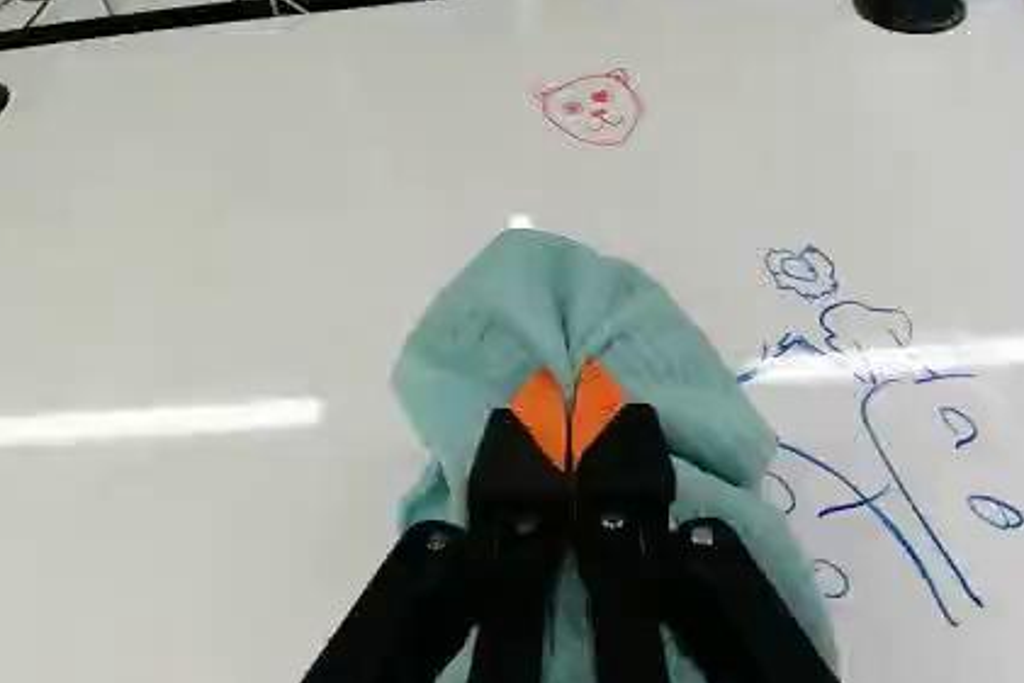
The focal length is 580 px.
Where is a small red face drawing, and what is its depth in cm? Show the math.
Pixel: (592, 105)
Opposite edges: (549, 121), (641, 101)
Size in pixels = √((641 - 549)² + (121 - 101)²) = 94 px
Actual size ≈ 7.4 cm
Depth = focal length × actual size / size in pixels = 580 × 7.4 / 94 = 45.7 cm
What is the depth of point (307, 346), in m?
0.337
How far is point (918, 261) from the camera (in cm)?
34.7
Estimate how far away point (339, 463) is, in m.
0.296
